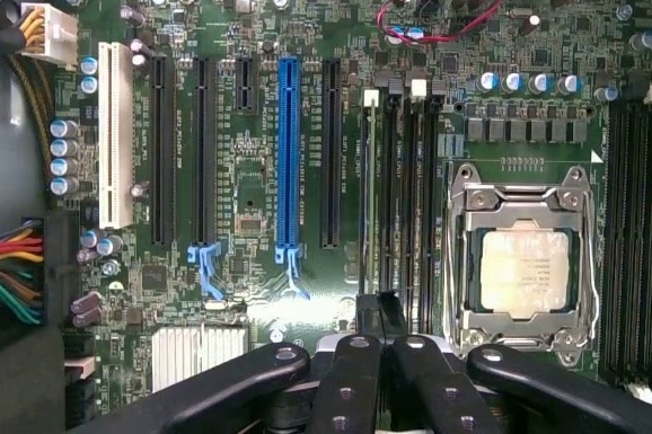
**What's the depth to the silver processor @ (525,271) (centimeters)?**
about 21.8 centimeters

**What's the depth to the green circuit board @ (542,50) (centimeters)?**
about 21.9 centimeters

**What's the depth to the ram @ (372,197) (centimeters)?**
about 21.8 centimeters

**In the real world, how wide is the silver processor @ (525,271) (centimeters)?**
about 4.4 centimeters

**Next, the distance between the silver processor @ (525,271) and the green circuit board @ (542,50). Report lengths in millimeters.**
about 109 millimeters

